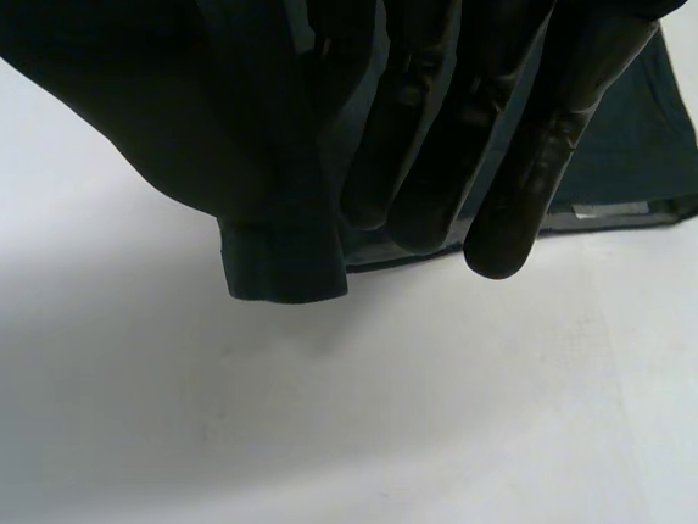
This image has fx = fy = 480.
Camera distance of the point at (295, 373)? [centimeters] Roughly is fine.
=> 21
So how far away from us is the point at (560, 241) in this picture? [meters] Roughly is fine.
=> 0.30
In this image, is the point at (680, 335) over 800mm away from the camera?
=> No
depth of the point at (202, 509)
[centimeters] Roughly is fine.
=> 19
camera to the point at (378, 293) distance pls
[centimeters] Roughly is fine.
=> 24
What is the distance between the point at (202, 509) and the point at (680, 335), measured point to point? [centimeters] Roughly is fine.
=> 31
